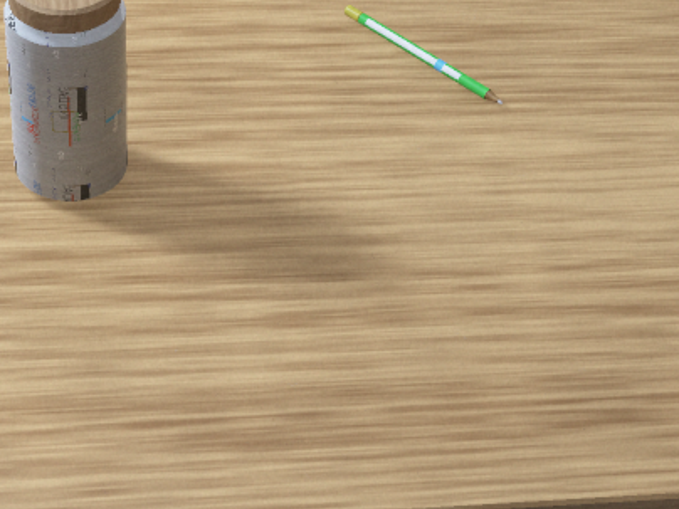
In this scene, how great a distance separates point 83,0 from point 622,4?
1.338 ft

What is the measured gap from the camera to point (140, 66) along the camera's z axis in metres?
1.049

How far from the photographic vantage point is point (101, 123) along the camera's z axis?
0.922m

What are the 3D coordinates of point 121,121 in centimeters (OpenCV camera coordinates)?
(-11.7, -7.2, 93.9)

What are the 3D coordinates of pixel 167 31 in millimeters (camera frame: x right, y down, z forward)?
(-107, -138, 1076)

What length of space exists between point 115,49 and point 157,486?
0.754 ft

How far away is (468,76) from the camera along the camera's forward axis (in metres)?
1.055

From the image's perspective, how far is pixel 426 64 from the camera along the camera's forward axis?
1.071m

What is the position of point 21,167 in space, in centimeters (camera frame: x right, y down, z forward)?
(-17.4, -4.8, 95.0)

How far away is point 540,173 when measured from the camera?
1.006 meters

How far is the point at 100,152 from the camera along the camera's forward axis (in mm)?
935

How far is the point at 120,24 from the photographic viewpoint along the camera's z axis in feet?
2.932

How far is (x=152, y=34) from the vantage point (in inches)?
42.21

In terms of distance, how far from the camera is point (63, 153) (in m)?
0.927
